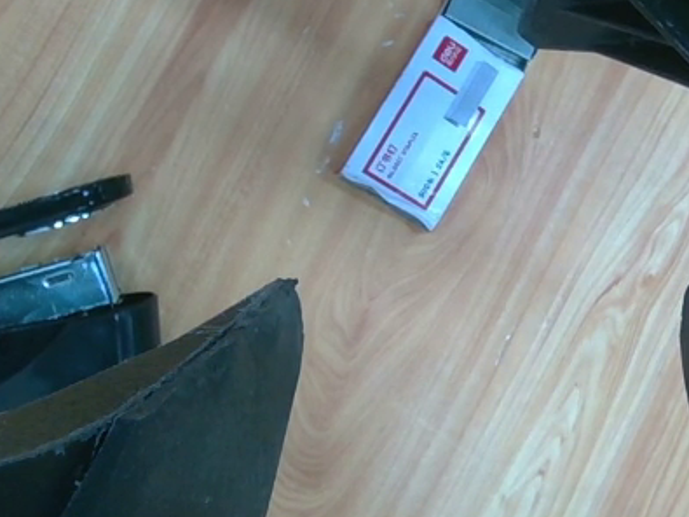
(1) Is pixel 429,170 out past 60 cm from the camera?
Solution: no
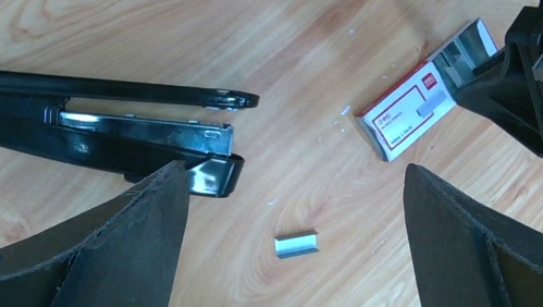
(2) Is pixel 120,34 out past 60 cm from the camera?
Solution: no
